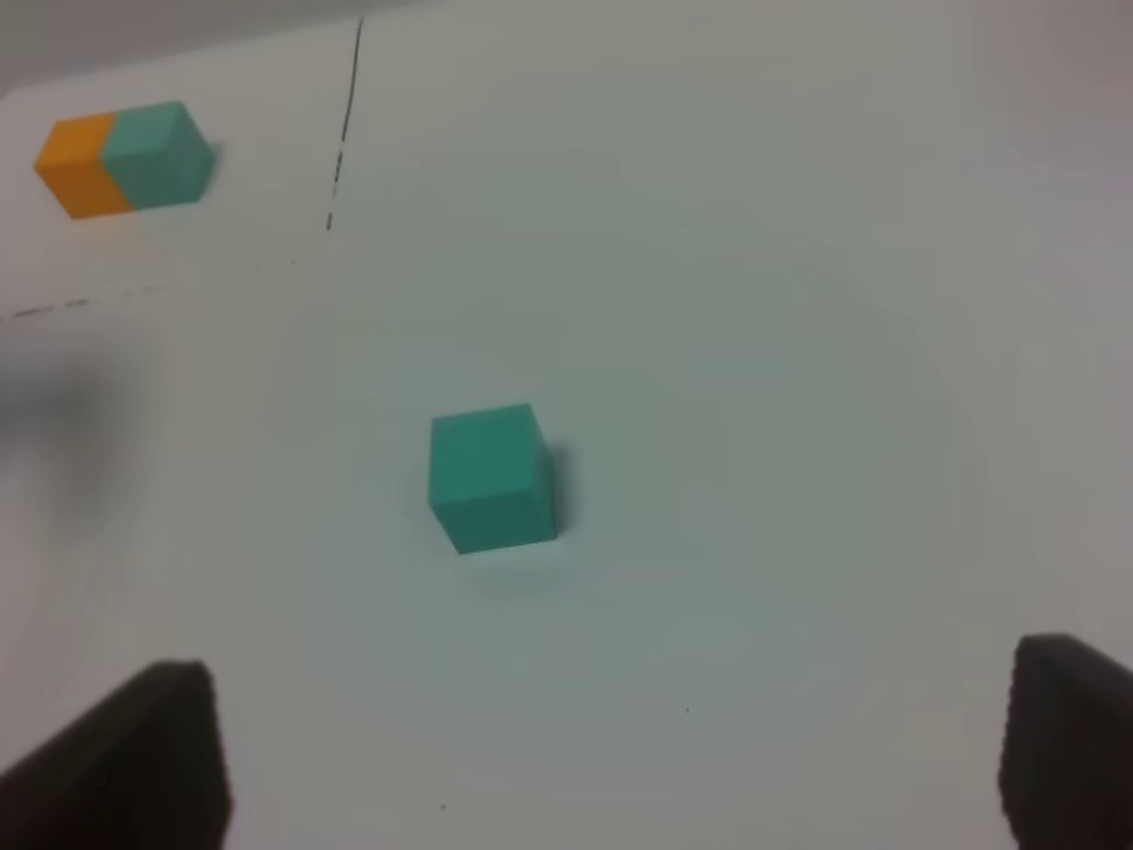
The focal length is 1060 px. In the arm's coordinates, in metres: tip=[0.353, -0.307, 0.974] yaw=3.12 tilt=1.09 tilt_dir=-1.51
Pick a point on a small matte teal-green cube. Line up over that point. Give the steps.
Small matte teal-green cube: pixel (489, 455)
Where the gripper would land: below the picture
Error right in the picture ≈ -0.065 m
Error up in the picture ≈ 0.199 m
Picture right, in the arm's axes = (cos(yaw), sin(yaw)) = (cos(3.12), sin(3.12)) = (-1.000, 0.022)
Picture up, in the arm's axes = (-sin(yaw), cos(yaw)) = (-0.022, -1.000)
Move = error right × picture right + error up × picture up = -0.065 × (-1.000, 0.022) + 0.199 × (-0.022, -1.000) = (0.061, -0.200) m
Target = tip + move = (0.353, -0.307) + (0.061, -0.200) = (0.414, -0.507) m
Length of the move = √(0.061² + (-0.200)²) = 0.209 m
Already lined up (within 0.02 m)? 0.209 ≥ 0.02, so no
